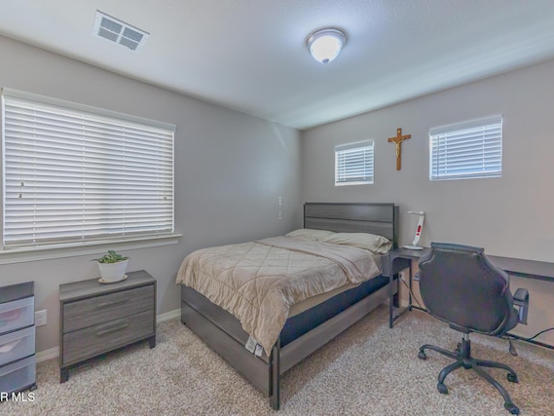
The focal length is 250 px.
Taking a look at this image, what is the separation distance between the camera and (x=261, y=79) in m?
2.49

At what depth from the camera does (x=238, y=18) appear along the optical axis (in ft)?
5.49

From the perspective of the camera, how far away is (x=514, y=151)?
2.31 m

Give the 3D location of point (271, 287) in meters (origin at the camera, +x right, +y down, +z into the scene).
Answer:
(-0.04, 0.54, 1.68)

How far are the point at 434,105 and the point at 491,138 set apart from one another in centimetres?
68

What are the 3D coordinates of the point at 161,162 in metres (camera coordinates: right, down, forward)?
(-1.27, -0.50, 2.71)

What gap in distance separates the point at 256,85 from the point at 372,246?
2.16 metres

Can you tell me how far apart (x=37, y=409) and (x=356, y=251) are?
268 centimetres

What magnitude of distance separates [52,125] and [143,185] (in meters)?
0.84

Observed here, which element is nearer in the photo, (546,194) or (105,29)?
(105,29)

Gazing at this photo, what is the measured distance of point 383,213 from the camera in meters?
3.08

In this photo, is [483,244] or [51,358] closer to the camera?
[51,358]

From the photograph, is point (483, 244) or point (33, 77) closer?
point (33, 77)

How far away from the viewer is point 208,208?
308cm

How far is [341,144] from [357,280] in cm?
217

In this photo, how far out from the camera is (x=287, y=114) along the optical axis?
11.5ft

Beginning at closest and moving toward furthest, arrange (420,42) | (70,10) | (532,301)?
1. (70,10)
2. (420,42)
3. (532,301)

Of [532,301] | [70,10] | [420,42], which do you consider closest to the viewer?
[70,10]

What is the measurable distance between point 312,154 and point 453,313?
298 centimetres

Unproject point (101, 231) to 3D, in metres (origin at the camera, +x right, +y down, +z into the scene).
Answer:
(-1.65, 0.22, 2.34)

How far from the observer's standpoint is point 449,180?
2700mm

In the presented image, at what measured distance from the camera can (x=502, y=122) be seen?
93.2 inches

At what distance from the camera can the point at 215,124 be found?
3126 mm
